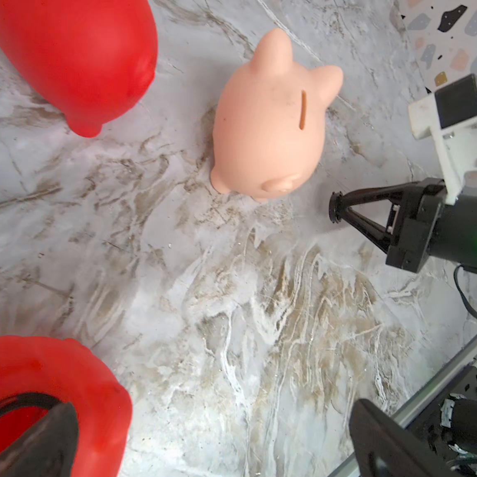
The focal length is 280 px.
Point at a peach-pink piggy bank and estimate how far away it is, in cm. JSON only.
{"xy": [276, 97], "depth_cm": 21.7}
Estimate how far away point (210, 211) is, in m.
0.285
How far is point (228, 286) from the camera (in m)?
0.280
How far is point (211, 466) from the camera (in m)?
0.243
